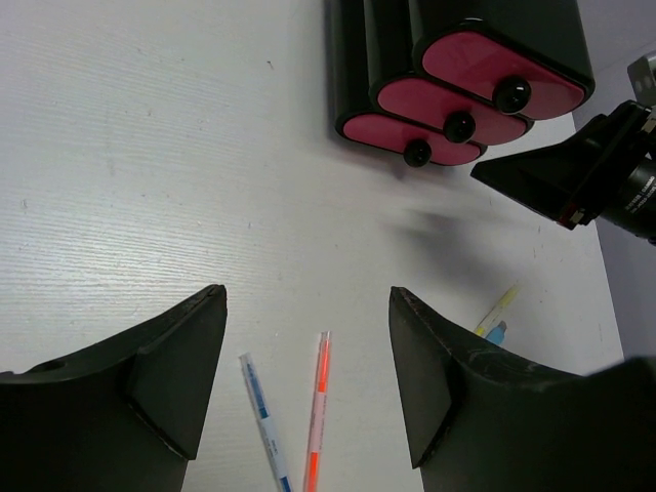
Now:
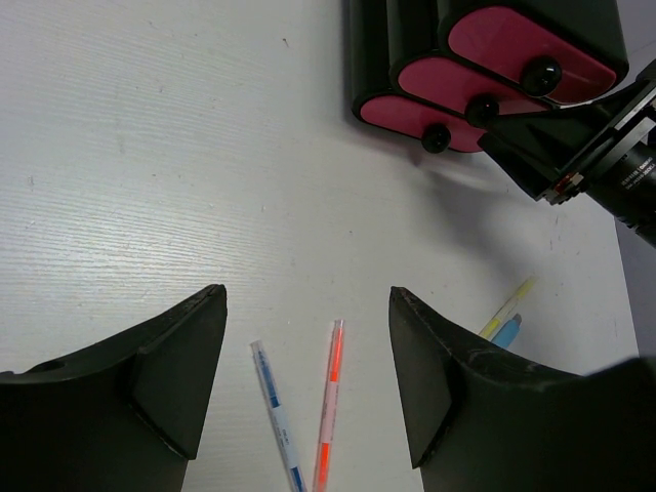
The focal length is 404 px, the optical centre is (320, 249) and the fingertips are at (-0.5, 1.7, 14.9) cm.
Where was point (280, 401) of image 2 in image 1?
[269, 412]
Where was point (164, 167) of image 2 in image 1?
[153, 187]
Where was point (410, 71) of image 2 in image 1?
[388, 91]
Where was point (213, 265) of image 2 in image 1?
[202, 281]
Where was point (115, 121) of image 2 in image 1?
[105, 144]
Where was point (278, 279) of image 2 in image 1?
[265, 293]
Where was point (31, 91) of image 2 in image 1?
[24, 118]
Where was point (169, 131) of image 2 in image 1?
[158, 153]
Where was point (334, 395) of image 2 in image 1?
[322, 405]
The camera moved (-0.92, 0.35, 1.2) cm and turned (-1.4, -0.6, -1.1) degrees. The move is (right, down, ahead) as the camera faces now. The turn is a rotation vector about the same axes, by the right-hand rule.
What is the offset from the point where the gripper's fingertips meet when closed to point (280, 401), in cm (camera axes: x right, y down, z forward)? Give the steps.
In image 1: (269, 412)
Lens distortion: small
With the camera's turn undone = (269, 412) rotated by (1.4, 0.6, 1.1) degrees = (271, 399)
Disparity in x = 271 − 280 = -9 px, too small to triangulate
Estimated depth ≈ 32.0 cm
Right of the camera = (x − centre x) × depth / focal length = (280 − 320) × 32.0 / 404 = -3.2 cm
Down from the camera = (y − centre y) × depth / focal length = (401 − 249) × 32.0 / 404 = 12.0 cm
From the fingertips = (right, down, depth) − fingertips = (-3.2, 12.0, 32.0) − (-0.5, 1.7, 14.9) = (-2.7, 10.3, 17.1) cm
Would closing now pinch that exact spot? no
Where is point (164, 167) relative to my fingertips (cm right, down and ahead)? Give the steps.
In image 1: (153, 187)
Lens distortion: small
With the camera's turn undone = (153, 187) rotated by (1.4, 0.6, 1.1) degrees = (159, 174)
Disparity in y = 174 − 167 = 7 px, too small to triangulate
Estimated depth ≈ 31.4 cm
Right of the camera = (x − centre x) × depth / focal length = (164 − 320) × 31.4 / 404 = -12.1 cm
Down from the camera = (y − centre y) × depth / focal length = (167 − 249) × 31.4 / 404 = -6.4 cm
From the fingertips = (right, down, depth) − fingertips = (-12.1, -6.4, 31.4) − (-0.5, 1.7, 14.9) = (-11.6, -8.1, 16.5) cm
Would closing now pinch that exact spot? no
